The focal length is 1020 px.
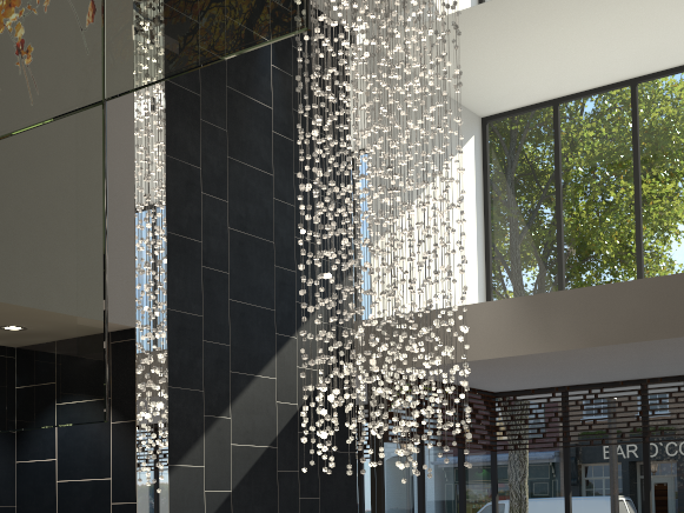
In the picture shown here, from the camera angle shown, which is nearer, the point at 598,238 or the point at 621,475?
the point at 621,475

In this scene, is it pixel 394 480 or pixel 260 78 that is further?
pixel 394 480

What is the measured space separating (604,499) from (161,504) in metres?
5.19

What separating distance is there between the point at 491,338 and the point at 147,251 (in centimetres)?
309

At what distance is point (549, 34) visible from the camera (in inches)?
396

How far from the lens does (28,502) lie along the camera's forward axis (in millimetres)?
7416

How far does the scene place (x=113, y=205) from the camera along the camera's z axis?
7122 millimetres

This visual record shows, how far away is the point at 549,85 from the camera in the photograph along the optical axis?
36.6ft

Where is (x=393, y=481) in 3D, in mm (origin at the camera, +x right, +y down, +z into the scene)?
(486, 2108, 9362)

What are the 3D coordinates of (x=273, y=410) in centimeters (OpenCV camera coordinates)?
(-55, 123, 812)

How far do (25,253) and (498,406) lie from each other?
31.2ft

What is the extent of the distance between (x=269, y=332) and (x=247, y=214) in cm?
94

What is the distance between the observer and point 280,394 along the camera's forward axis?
822 centimetres

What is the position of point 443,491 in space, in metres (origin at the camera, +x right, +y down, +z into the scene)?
(1.03, 2.37, 10.07)

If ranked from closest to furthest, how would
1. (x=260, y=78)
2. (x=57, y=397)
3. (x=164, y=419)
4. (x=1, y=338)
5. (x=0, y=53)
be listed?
(x=57, y=397)
(x=1, y=338)
(x=0, y=53)
(x=164, y=419)
(x=260, y=78)

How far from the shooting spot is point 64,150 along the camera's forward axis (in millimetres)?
1930

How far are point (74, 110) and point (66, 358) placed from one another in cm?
45

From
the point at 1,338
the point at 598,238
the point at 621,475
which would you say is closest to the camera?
the point at 1,338

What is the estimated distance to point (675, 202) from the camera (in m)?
10.5

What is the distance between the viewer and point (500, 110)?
1177 cm

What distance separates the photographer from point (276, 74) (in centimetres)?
889

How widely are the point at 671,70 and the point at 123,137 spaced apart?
6.03m

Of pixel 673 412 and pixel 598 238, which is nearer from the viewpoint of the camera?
pixel 673 412
